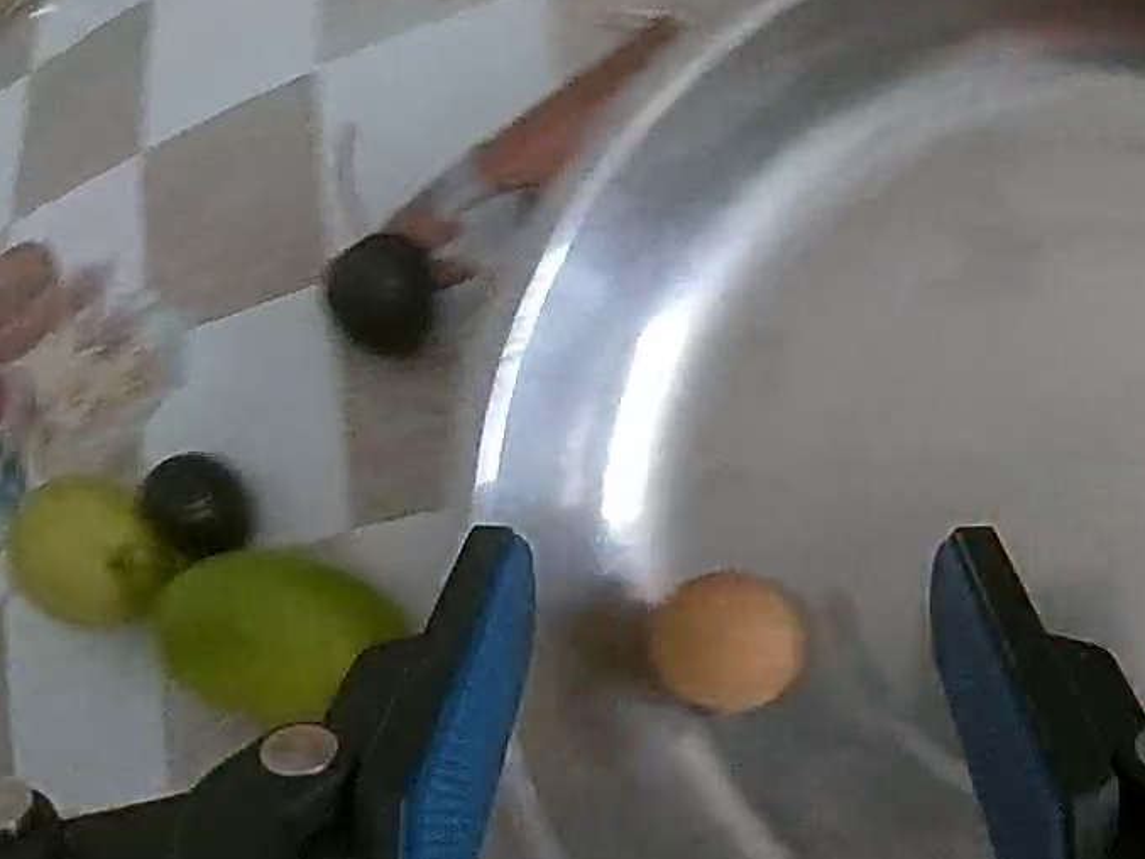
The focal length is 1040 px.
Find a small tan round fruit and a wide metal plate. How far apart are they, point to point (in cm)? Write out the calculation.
Small tan round fruit: pixel (724, 641), depth ≈ 16.7 cm
Wide metal plate: pixel (1034, 213), depth ≈ 19.6 cm
Gap in the image plane ≈ 9.5 cm
Depth gap = 19.6 - 16.7 = 2.9 cm
Distance = sqrt(gap in the image plane^2 + depth gap^2) = sqrt(9.5^2 + 2.9^2) = 9.9 cm
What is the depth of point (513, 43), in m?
0.244
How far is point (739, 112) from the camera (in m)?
0.196
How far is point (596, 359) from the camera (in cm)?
19.2
